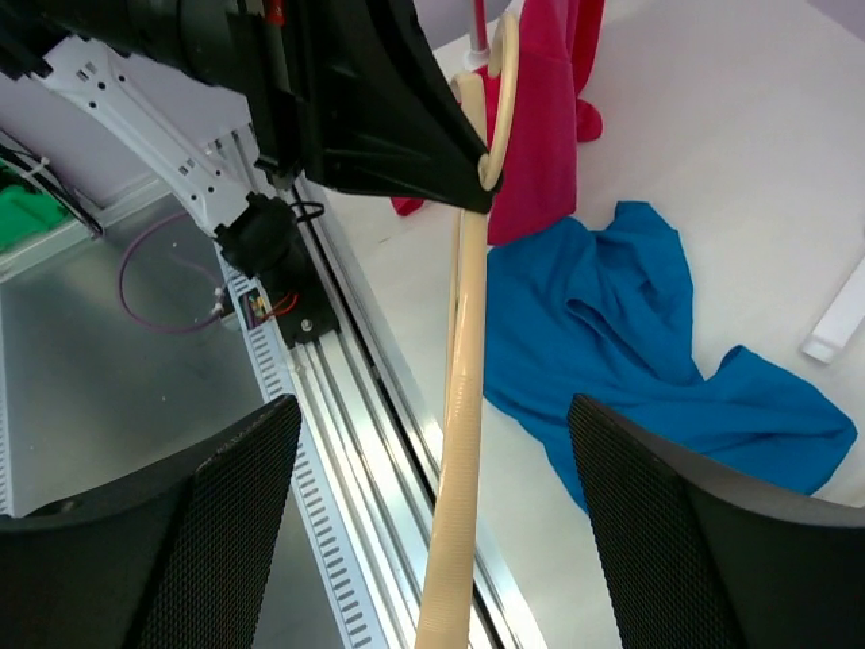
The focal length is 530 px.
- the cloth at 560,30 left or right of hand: Right.
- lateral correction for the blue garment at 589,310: Right.
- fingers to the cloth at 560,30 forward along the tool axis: 14.7 inches.
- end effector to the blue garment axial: 11.0 inches.
